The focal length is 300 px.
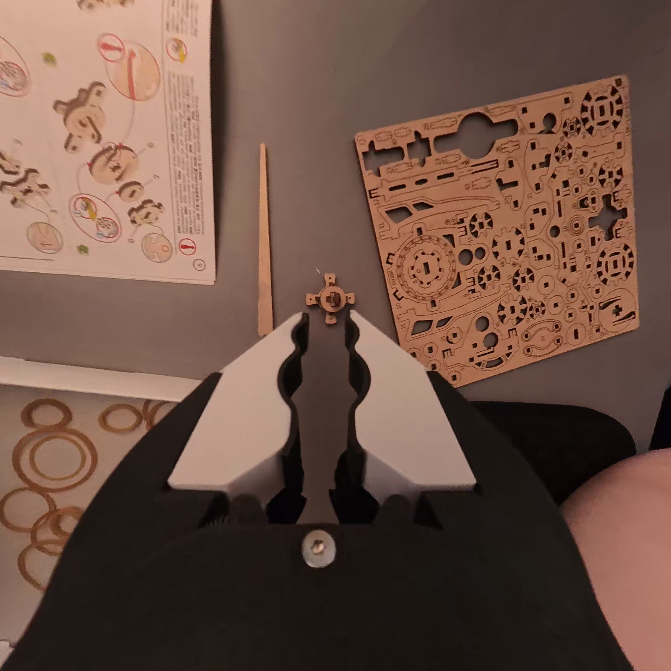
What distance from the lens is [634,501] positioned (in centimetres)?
18.5

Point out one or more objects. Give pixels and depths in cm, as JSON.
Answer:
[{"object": "laser-cut wooden parts sheet", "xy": [500, 232], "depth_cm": 19.5}, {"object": "grey table", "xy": [311, 101], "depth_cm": 16.5}, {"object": "open instruction booklet", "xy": [89, 132], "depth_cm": 13.7}, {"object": "thin wooden stick", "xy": [264, 240], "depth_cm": 16.7}, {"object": "small cross-shaped wooden assembly", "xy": [330, 298], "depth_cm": 17.0}]

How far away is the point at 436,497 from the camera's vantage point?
62 millimetres

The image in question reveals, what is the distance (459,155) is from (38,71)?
21.0 centimetres

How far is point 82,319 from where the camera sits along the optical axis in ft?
0.519

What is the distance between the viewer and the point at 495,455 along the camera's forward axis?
0.229 feet

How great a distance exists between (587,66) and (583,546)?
0.951 feet

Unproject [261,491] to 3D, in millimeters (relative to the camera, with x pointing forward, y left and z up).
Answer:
(69, 18, -37)

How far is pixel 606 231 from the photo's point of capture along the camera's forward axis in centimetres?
21.2

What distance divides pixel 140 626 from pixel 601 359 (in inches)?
11.51

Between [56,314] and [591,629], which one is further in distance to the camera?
[56,314]

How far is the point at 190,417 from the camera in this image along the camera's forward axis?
78 mm

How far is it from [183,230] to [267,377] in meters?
0.112

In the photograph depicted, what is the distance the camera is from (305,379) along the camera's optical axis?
18.7cm

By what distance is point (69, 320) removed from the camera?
6.18 inches

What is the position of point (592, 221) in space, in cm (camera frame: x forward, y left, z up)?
(20.9, -17.3, 7.7)

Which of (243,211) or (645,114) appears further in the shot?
(645,114)
